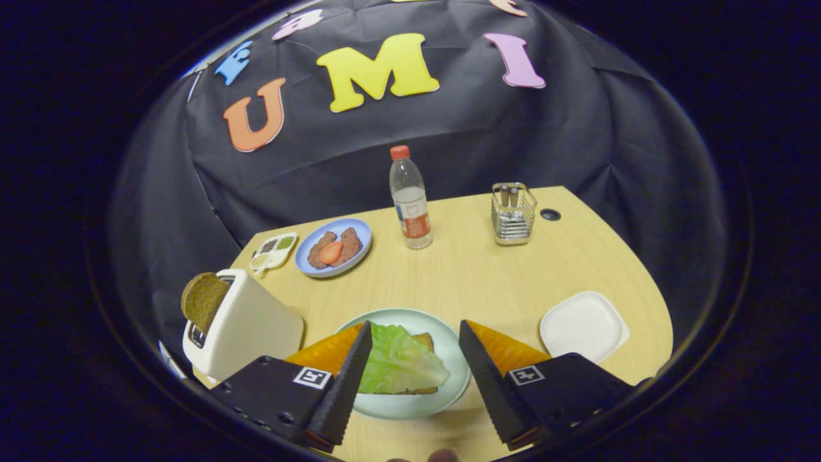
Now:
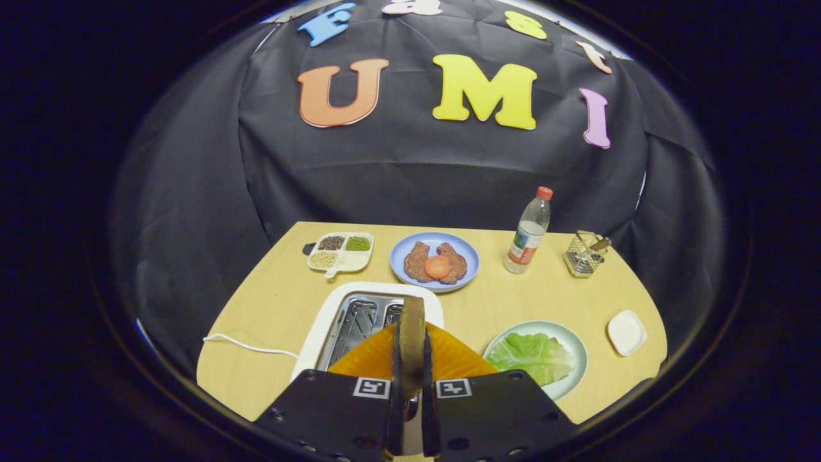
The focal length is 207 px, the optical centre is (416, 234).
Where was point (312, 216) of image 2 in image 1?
[270, 226]
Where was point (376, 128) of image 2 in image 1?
[290, 138]
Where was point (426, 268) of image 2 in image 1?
[321, 256]
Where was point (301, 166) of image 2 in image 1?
[247, 187]
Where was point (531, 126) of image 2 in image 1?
[434, 86]
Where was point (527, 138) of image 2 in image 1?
[434, 100]
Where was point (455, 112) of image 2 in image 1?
[350, 101]
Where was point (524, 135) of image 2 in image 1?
[430, 97]
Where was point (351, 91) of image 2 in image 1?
[262, 114]
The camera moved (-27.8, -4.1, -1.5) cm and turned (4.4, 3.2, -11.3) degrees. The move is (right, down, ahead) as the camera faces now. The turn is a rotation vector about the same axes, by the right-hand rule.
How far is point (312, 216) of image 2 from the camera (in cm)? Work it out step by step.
In image 1: (270, 226)
Lens distortion: too large to triangulate
Depth by eye ≈ 74.4 cm
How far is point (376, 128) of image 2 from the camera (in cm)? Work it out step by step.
In image 1: (290, 138)
Lens distortion: too large to triangulate
Depth by eye ≈ 58.3 cm
